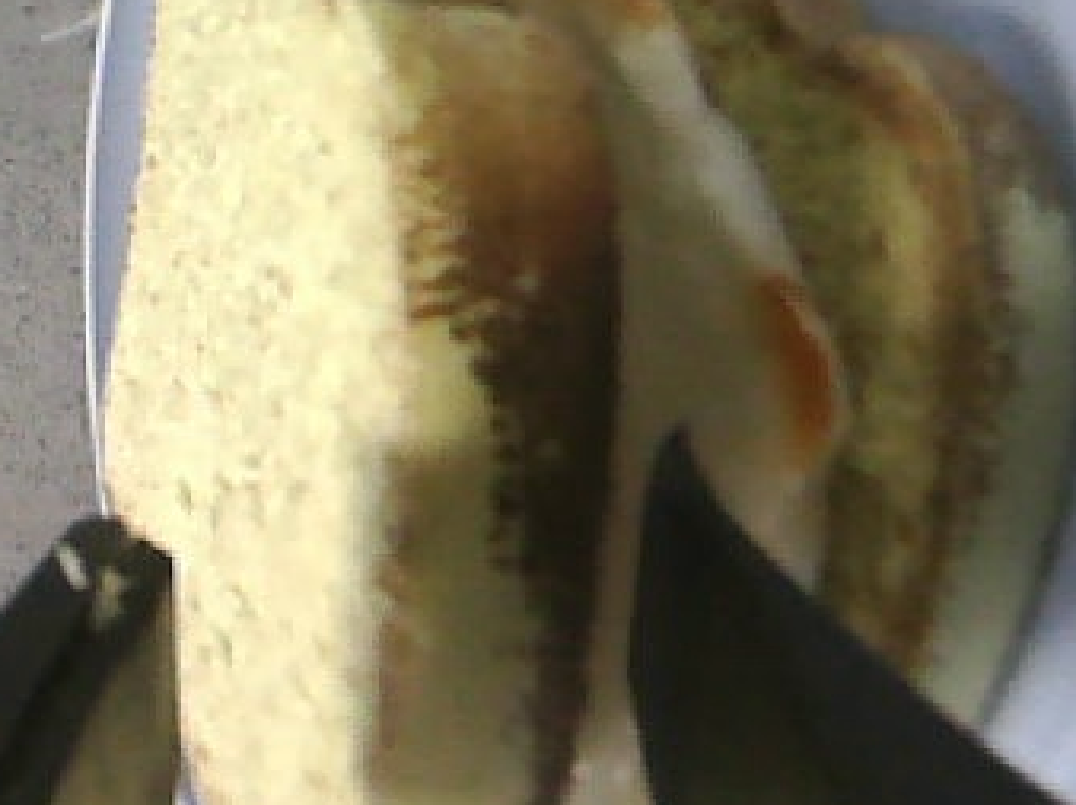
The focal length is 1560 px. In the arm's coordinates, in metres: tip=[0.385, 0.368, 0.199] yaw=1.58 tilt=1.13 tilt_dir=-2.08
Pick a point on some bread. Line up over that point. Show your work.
Bread: at (361, 424)
Spot straight below the gripper: (501, 618)
Error right in the picture ≈ -0.007 m
Error up in the picture ≈ 0.015 m
Picture right, in the arm's axes = (cos(yaw), sin(yaw)) = (cos(1.58), sin(1.58)) = (-0.009, 1.000)
Picture up, in the arm's axes = (-sin(yaw), cos(yaw)) = (-1.000, -0.009)
Move = error right × picture right + error up × picture up = -0.007 × (-0.009, 1.000) + 0.015 × (-1.000, -0.009) = (-0.015, -0.007) m
Goal = tip + move = (0.385, 0.368) + (-0.015, -0.007) = (0.370, 0.361) m
Length of the move = √((-0.015)² + (-0.007)²) = 0.017 m
Lined up to begin with (within 0.02 m)? 0.017 < 0.02, so yes
